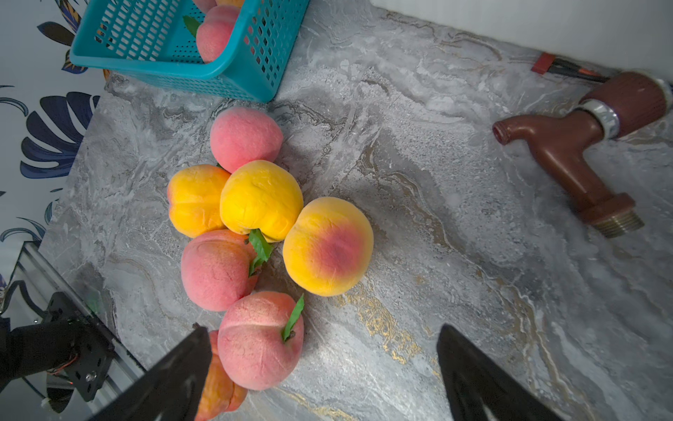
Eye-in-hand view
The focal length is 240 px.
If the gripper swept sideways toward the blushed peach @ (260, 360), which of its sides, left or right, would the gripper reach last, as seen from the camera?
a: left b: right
a
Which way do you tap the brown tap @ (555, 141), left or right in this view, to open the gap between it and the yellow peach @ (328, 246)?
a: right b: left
a
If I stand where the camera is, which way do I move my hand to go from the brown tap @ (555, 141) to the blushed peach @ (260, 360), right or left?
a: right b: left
b
